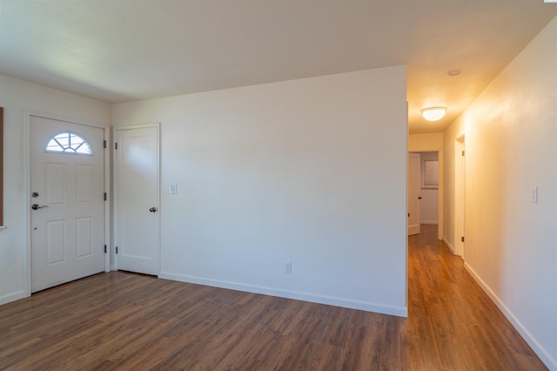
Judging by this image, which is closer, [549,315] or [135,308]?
[549,315]

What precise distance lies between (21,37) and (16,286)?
2.60 m

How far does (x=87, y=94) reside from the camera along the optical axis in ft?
12.4

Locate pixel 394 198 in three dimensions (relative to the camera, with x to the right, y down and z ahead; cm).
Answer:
(114, 12, 283)

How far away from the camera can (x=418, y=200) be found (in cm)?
712

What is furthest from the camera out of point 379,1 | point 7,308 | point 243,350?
point 7,308

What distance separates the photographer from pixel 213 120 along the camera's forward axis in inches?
143

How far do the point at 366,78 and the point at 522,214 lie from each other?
183 centimetres

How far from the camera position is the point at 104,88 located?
3521 millimetres

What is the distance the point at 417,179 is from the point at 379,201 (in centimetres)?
477

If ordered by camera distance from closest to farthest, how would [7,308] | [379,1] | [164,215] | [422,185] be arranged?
1. [379,1]
2. [7,308]
3. [164,215]
4. [422,185]

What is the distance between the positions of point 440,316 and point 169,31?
137 inches

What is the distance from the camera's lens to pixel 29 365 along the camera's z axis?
2053mm

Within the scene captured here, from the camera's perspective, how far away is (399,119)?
2799 millimetres

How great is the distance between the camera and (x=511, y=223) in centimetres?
268

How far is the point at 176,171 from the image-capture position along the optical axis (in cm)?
386

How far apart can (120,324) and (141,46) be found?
247cm

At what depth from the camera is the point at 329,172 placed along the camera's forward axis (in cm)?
307

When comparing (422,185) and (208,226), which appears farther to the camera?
(422,185)

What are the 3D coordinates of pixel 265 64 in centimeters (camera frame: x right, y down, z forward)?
(-13, -118, 279)

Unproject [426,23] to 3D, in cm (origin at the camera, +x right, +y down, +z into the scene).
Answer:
(106, -116, 207)

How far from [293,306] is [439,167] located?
507 cm

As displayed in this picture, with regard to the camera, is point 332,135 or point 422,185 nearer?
point 332,135
